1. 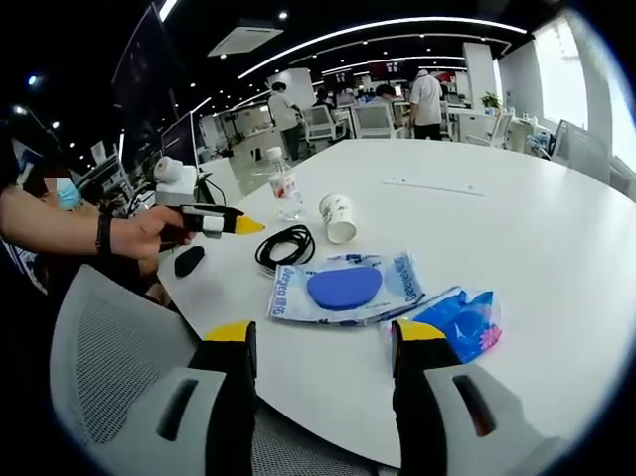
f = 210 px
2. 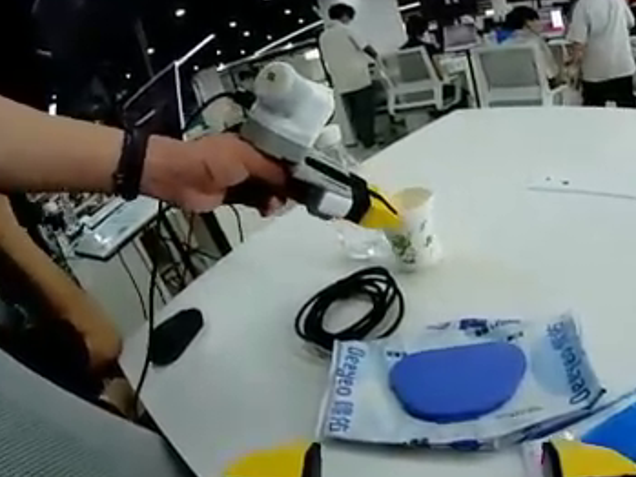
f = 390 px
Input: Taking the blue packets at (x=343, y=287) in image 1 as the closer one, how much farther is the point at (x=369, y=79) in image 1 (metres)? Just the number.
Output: 2.17
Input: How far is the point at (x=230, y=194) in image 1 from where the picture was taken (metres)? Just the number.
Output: 2.07
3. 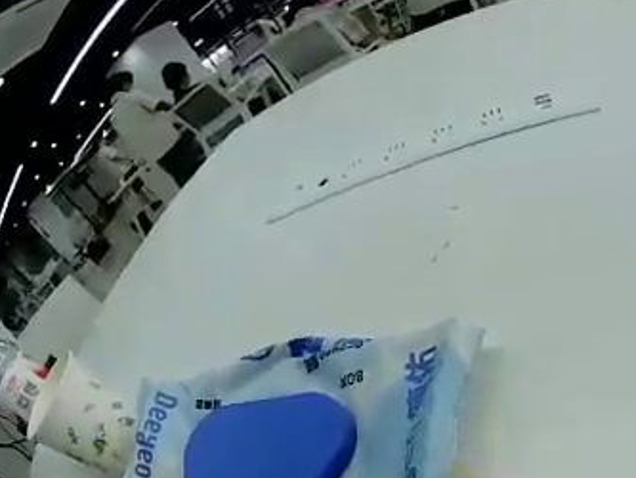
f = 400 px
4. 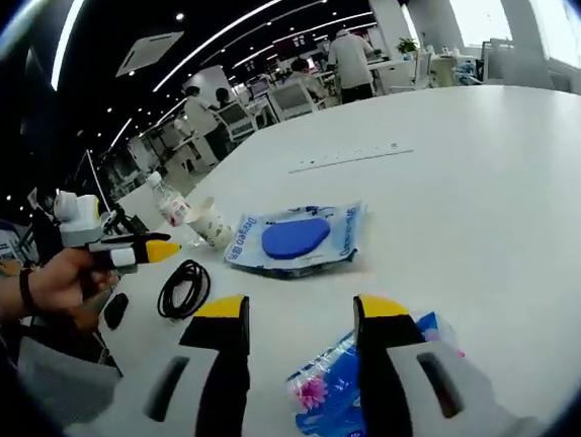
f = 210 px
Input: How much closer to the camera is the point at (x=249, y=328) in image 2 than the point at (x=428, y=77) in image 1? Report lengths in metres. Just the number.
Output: 1.20
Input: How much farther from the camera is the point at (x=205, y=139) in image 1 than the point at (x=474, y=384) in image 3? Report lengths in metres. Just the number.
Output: 4.39
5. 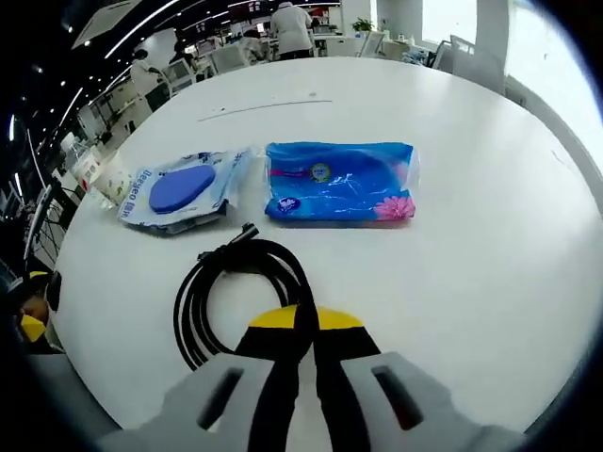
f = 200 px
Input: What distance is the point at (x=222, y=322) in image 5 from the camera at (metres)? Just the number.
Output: 0.13
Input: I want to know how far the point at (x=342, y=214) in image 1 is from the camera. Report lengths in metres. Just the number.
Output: 0.37
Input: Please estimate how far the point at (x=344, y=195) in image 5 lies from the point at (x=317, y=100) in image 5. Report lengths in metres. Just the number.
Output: 0.26
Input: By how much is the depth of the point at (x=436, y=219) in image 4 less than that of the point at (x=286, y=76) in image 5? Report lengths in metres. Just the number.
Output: 0.24
